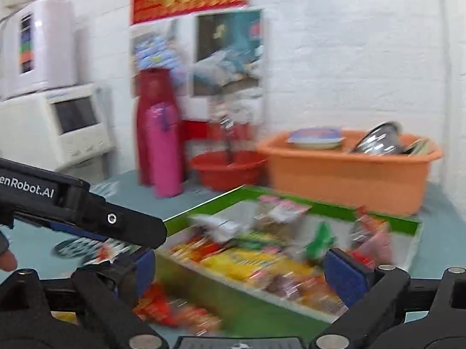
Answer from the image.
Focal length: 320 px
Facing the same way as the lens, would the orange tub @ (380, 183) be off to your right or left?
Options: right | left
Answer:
right
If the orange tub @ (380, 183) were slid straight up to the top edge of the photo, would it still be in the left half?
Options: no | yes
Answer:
no
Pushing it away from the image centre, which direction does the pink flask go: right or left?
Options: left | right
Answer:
left
